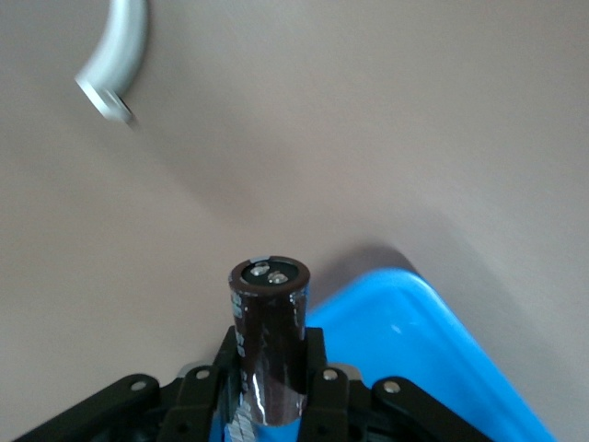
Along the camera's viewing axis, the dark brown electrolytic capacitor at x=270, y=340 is 5 inches out.
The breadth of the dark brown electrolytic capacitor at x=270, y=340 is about 1 inch.
